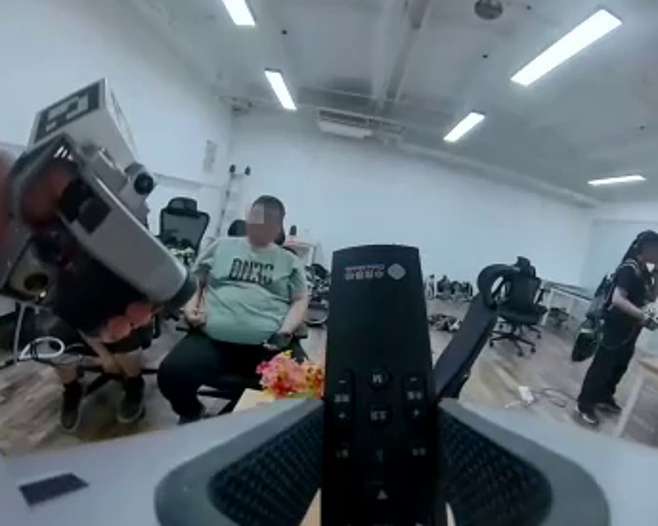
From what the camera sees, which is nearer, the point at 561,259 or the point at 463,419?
the point at 463,419

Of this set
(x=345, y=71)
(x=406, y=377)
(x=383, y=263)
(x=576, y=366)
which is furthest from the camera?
(x=345, y=71)

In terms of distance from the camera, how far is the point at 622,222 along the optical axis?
3676 millimetres

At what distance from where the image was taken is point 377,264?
120 millimetres

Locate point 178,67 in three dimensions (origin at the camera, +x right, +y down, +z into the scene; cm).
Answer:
(-226.2, -276.7, 360.0)

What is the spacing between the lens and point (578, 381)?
2.26m

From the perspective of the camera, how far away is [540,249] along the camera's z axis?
4800 millimetres

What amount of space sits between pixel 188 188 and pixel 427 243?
441.4 cm

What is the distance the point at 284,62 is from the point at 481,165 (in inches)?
149.27

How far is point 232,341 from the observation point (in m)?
1.39

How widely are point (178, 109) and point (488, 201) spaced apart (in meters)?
5.55

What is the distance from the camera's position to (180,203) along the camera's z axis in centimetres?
273.6

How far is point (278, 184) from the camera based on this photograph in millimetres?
5566

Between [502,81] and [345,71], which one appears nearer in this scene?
[502,81]

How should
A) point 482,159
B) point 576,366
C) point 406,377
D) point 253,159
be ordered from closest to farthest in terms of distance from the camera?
point 406,377 → point 576,366 → point 482,159 → point 253,159

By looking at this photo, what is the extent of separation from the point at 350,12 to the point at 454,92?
2.14m

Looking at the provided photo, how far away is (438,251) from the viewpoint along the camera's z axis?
17.200 ft

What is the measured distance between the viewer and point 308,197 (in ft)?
18.07

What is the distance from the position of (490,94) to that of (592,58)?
1.62m

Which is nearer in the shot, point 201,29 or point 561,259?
point 201,29

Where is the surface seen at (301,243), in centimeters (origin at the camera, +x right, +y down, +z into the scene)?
(-49.5, -33.7, 514.5)

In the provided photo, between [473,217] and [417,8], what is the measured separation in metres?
3.83

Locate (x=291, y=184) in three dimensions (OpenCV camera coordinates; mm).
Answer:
(-740, -1507, 5532)
